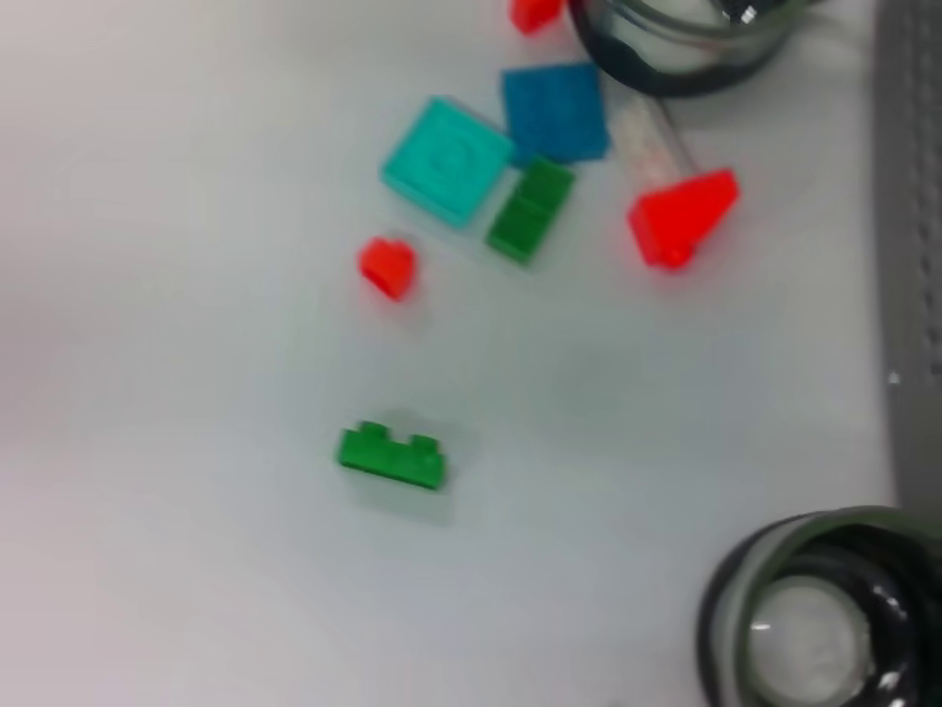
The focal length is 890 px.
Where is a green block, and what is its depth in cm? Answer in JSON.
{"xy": [368, 449], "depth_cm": 26.4}
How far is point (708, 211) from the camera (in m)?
0.286
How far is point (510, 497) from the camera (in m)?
0.272
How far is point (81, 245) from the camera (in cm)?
28.6
